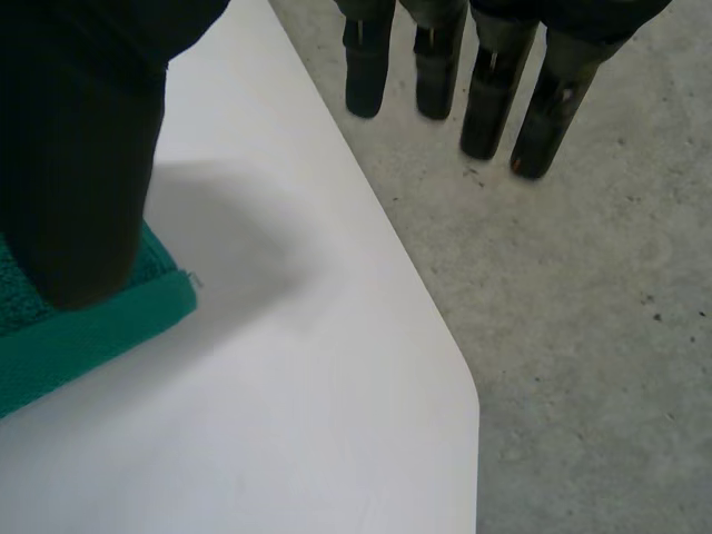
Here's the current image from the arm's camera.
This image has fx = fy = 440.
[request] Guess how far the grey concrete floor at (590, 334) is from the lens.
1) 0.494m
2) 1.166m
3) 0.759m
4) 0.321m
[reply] 1
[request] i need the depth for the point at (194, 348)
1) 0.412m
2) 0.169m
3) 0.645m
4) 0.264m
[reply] 2
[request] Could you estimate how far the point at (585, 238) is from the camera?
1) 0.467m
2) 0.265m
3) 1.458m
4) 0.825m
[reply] 1
